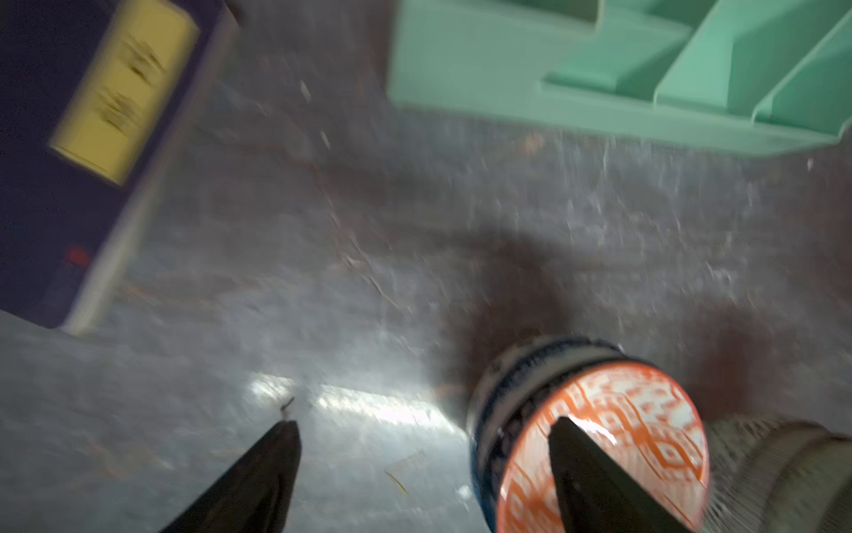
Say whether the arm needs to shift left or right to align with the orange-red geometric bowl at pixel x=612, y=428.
right
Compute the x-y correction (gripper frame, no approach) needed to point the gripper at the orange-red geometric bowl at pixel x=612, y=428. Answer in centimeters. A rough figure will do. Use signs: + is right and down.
(9, 4)
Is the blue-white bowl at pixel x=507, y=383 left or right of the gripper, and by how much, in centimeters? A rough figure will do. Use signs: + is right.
4
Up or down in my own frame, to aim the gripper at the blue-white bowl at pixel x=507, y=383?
down
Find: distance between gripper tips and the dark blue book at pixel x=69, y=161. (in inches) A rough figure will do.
9
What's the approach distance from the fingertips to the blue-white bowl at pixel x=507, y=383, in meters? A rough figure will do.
0.05
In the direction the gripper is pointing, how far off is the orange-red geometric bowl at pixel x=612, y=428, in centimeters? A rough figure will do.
3
